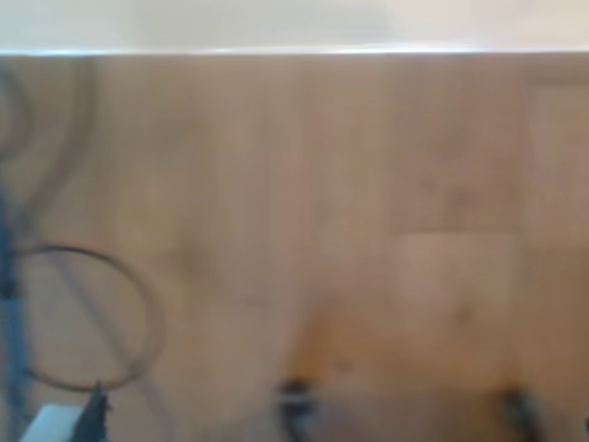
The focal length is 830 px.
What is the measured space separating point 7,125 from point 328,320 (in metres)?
0.144

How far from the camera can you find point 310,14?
0.307m

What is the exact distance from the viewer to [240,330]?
13.59 inches

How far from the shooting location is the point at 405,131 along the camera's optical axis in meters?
0.324

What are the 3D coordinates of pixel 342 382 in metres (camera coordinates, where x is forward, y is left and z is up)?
(0.357, -0.021, -0.069)

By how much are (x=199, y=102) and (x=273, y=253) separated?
0.067 meters

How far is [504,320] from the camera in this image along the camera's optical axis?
35.5 cm

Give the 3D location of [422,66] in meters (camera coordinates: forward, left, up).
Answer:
(0.316, -0.049, 0.059)

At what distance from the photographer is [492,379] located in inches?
14.34

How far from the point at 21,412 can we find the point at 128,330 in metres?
0.055

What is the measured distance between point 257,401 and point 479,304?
10.3 centimetres

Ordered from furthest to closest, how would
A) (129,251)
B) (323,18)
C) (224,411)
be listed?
(224,411) > (129,251) > (323,18)

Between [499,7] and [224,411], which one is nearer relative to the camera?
[499,7]

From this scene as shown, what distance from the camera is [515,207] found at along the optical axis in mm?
339

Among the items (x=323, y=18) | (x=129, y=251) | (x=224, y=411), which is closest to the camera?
(x=323, y=18)

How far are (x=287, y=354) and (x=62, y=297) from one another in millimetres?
92

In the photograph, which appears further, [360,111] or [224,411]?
[224,411]

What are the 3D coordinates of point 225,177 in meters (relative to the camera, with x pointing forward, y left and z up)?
(0.324, 0.026, 0.017)

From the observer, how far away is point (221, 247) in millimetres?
333

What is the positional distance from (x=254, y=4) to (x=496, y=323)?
0.547 ft

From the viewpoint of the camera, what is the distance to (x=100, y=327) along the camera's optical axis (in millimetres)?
339

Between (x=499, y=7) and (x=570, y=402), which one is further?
(x=570, y=402)

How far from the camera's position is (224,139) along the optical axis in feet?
1.047
